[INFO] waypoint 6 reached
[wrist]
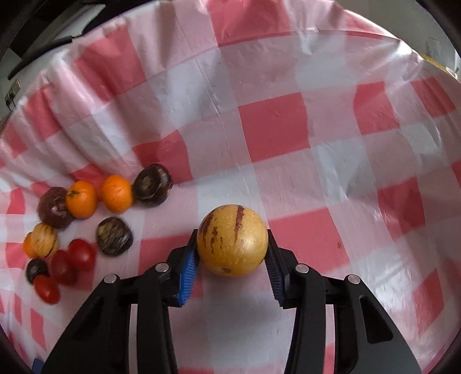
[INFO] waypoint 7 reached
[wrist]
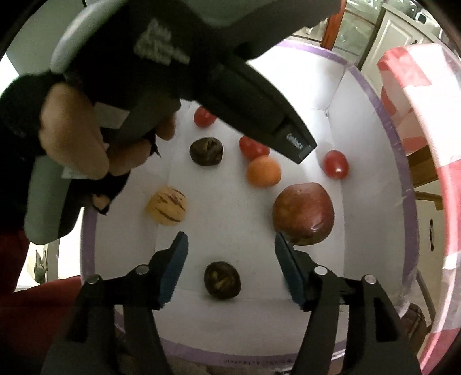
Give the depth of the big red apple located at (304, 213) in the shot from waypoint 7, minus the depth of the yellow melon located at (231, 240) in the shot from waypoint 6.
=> 5.2 cm
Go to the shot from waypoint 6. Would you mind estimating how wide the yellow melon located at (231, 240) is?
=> 4.0 cm
